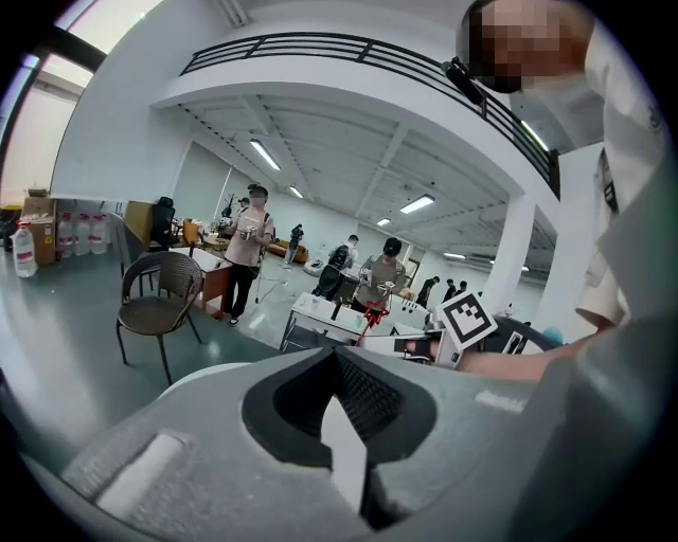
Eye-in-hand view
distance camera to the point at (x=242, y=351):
115.3 centimetres
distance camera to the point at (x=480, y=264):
387.6 centimetres
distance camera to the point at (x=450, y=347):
16.6 centimetres
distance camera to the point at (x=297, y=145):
258.4 centimetres
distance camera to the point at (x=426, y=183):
232.8 centimetres
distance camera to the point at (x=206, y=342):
103.9 centimetres
